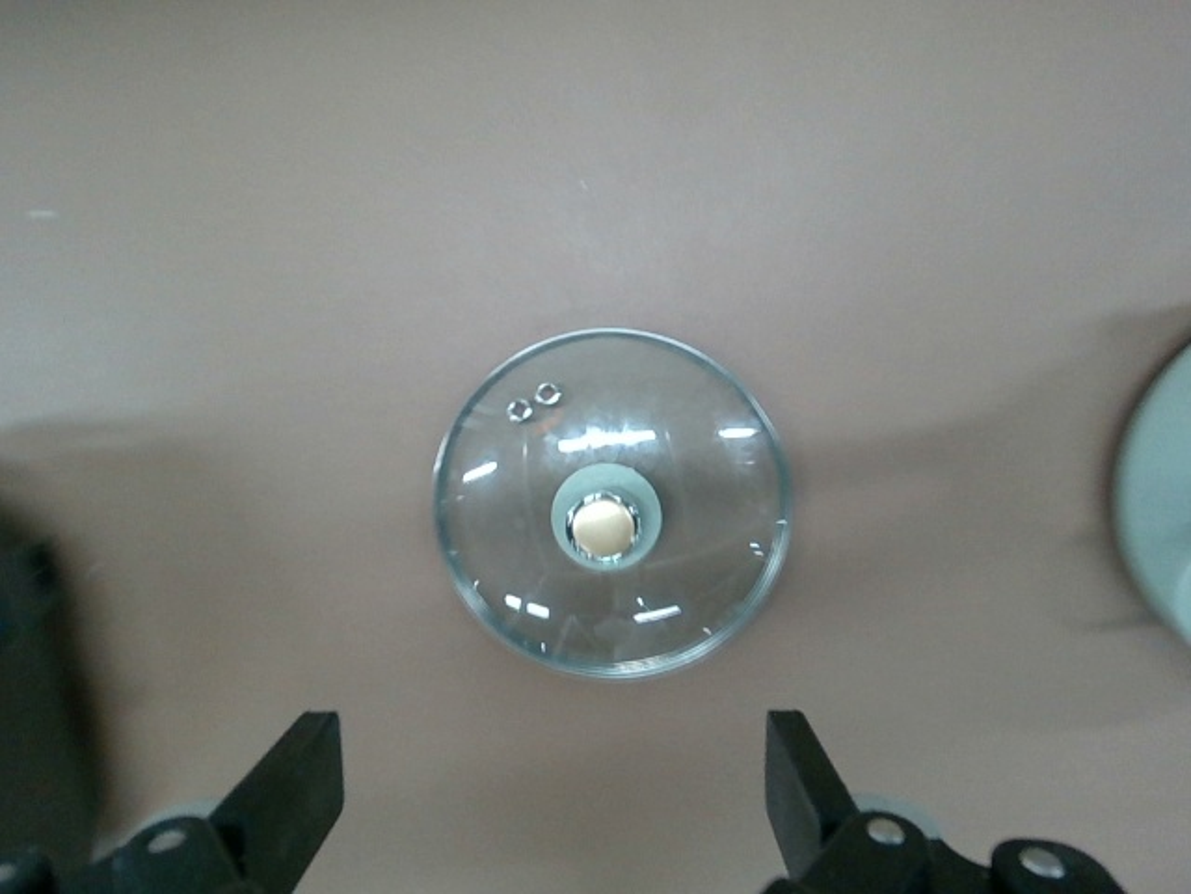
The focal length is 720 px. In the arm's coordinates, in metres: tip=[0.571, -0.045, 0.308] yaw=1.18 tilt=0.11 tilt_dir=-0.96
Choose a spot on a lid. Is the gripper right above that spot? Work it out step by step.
Lid: pixel (613, 500)
Where the gripper would land: (612, 470)
Offset right in the picture ≈ 0.001 m
Offset up in the picture ≈ -0.017 m
Picture right, in the arm's axes = (cos(yaw), sin(yaw)) = (cos(1.18), sin(1.18)) = (0.381, 0.925)
Picture up, in the arm's axes = (-sin(yaw), cos(yaw)) = (-0.925, 0.381)
Move = offset right × picture right + offset up × picture up = 0.001 × (0.381, 0.925) + (-0.017) × (-0.925, 0.381) = (0.016, -0.006) m
Target = tip + move = (0.571, -0.045) + (0.016, -0.006) = (0.587, -0.051) m
Length of the move = √(0.016² + (-0.006)²) = 0.017 m
Lined up (within 0.02 m)? 0.017 < 0.02, so yes
